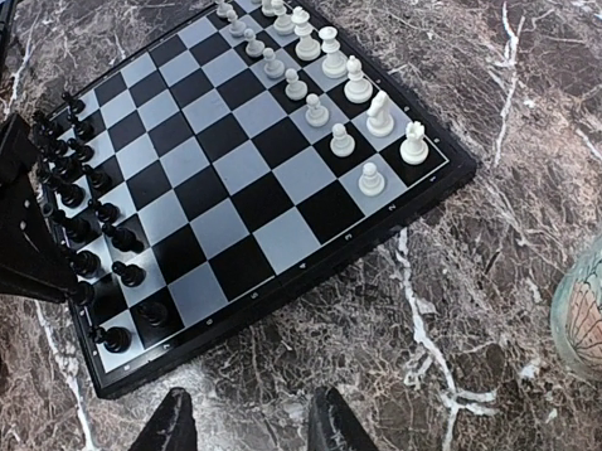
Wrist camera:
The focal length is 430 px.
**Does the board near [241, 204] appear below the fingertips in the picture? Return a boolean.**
False

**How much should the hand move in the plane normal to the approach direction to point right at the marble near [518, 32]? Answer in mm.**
220 millimetres to the right / 76 millimetres up

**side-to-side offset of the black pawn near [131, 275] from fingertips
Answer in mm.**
79 millimetres to the left

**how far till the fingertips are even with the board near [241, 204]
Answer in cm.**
~18.6 centimetres

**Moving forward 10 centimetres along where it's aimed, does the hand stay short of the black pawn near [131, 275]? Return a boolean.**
True

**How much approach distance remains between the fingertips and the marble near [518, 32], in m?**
~0.259 metres

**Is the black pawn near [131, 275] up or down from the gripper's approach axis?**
Down

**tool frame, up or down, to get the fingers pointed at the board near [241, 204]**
Down

